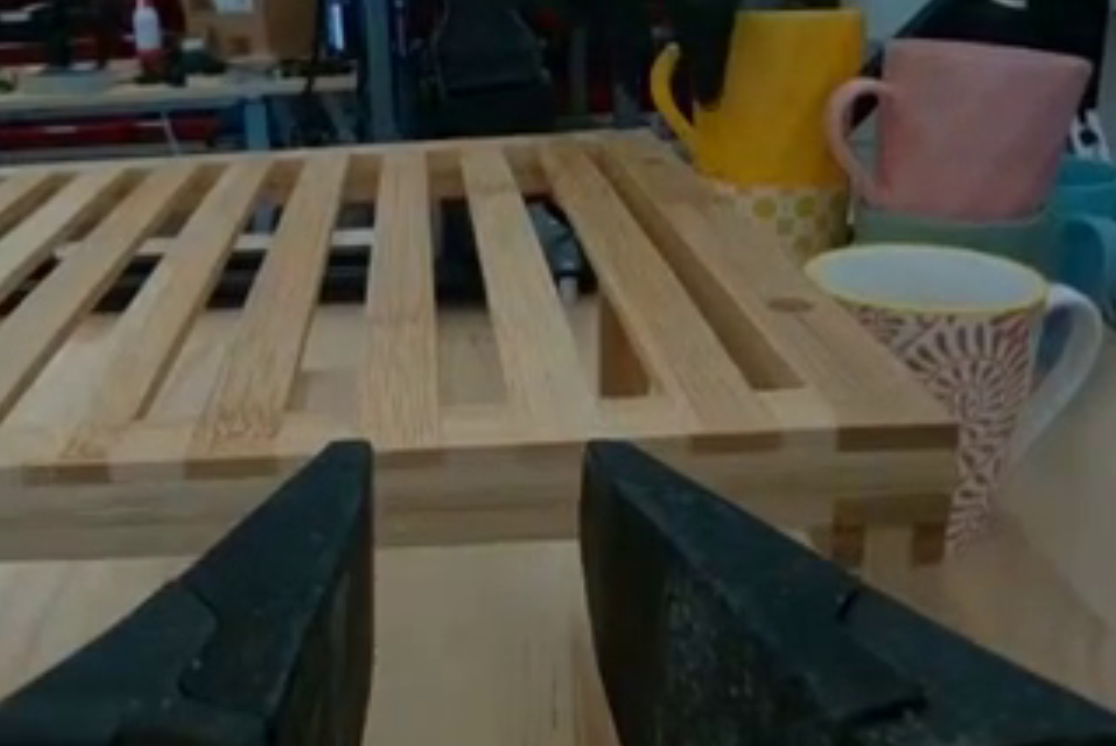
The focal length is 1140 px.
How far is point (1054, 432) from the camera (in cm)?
53.5
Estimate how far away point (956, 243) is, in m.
0.538
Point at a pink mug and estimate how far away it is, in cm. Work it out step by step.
Location: (981, 103)
Endpoints: (939, 214), (967, 44)
Span in the image = √((967 - 939)² + (214 - 44)²) = 172 px
Actual span ≈ 8.1 cm
Distance from the camera = focal length × actual span / span in the image = 1140 × 8.1 / 172 = 53.7 cm
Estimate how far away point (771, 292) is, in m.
0.240
